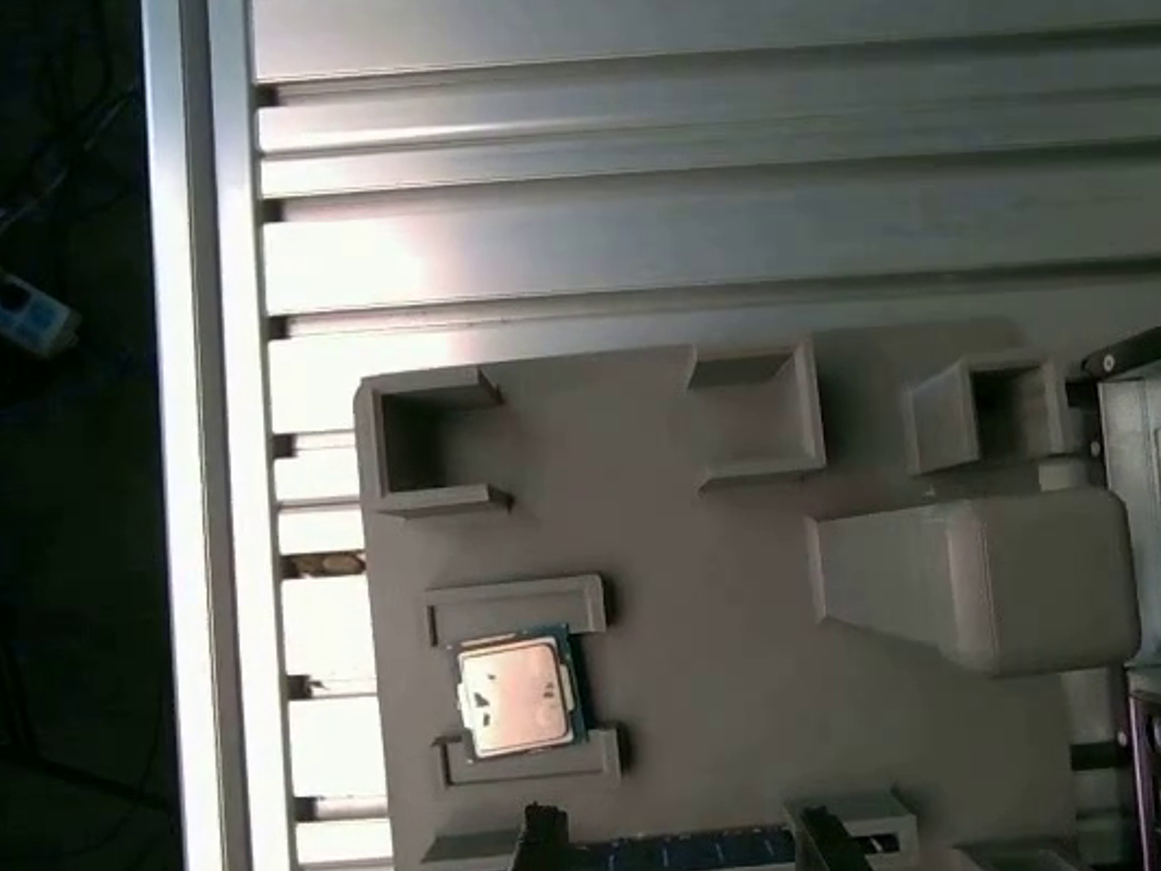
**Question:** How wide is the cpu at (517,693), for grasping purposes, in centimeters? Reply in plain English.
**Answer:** The physical width of the cpu at (517,693) comes out to 3.6 centimeters.

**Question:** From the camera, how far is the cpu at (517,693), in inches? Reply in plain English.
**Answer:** The cpu at (517,693) lies at roughly 10.3 inches from the camera.

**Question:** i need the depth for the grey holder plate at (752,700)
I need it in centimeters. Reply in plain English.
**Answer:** The z-distance from the camera to the grey holder plate at (752,700) is 27.5 centimeters.

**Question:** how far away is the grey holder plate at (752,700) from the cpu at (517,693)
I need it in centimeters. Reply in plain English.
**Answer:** The straight-line distance between the cpu at (517,693) and the grey holder plate at (752,700) is 7.5 centimeters.

